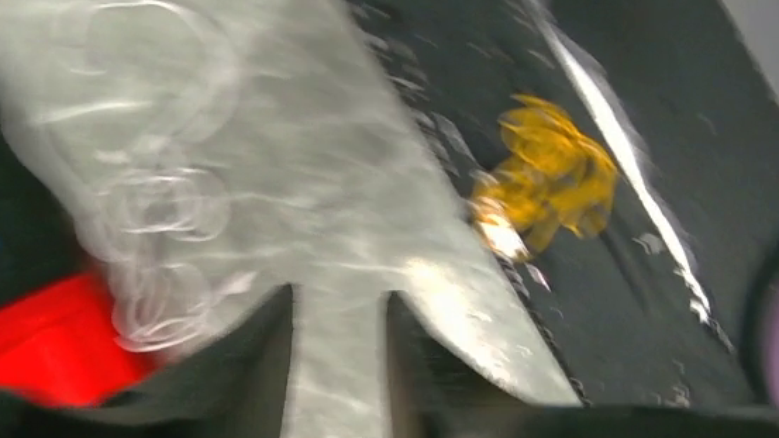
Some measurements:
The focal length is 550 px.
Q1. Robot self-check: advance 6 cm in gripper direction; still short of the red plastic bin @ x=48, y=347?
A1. No

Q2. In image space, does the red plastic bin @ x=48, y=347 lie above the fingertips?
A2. No.

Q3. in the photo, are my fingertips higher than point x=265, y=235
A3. No.

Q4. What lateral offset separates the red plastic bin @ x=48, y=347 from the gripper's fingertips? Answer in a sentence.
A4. The off-center distance of the red plastic bin @ x=48, y=347 from the gripper centerline is 13.6 cm left.

